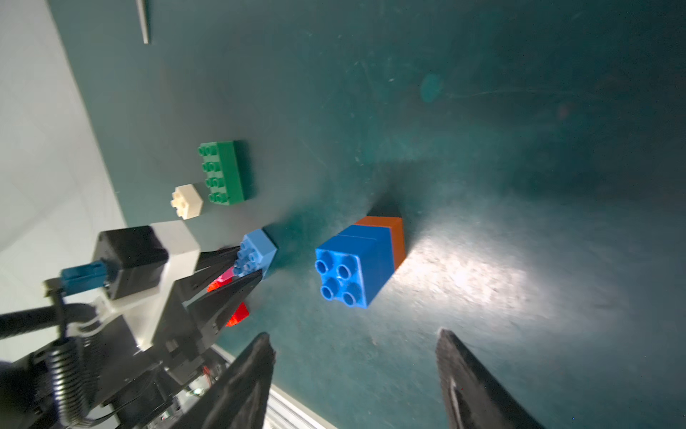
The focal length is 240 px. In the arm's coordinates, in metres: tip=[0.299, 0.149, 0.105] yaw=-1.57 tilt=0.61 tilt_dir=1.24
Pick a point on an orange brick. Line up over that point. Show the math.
Orange brick: at (370, 221)
Where the gripper would land: (424, 254)
Gap right in the image ≈ -0.038 m
Gap up in the image ≈ 0.020 m
Image right, in the arm's axes = (cos(yaw), sin(yaw)) = (cos(-1.57), sin(-1.57)) = (0.001, -1.000)
Image up, in the arm's axes = (-sin(yaw), cos(yaw)) = (1.000, 0.001)
Move = gap right · image right + gap up · image up = -0.038 · (0.001, -1.000) + 0.020 · (1.000, 0.001) = (0.020, 0.038) m
New position = tip + move = (0.299, 0.149) + (0.020, 0.038) = (0.319, 0.187) m
Distance to move = √(0.020² + 0.038²) = 0.043 m
Lined up already (within 0.02 m)? 0.043 ≥ 0.02, so no
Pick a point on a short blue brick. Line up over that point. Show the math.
Short blue brick: at (258, 249)
Where the gripper would land: (424, 254)
Gap right in the image ≈ -0.168 m
Gap up in the image ≈ -0.032 m (measured in the arm's xy plane; from this camera angle, the point appears above the landing spot)
Image right, in the arm's axes = (cos(yaw), sin(yaw)) = (cos(-1.57), sin(-1.57)) = (0.001, -1.000)
Image up, in the arm's axes = (-sin(yaw), cos(yaw)) = (1.000, 0.001)
Move = gap right · image right + gap up · image up = -0.168 · (0.001, -1.000) + (-0.032) · (1.000, 0.001) = (-0.032, 0.168) m
New position = tip + move = (0.299, 0.149) + (-0.032, 0.168) = (0.267, 0.317) m
Distance to move = √((-0.032)² + 0.168²) = 0.171 m
Lined up already (within 0.02 m)? 0.171 ≥ 0.02, so no
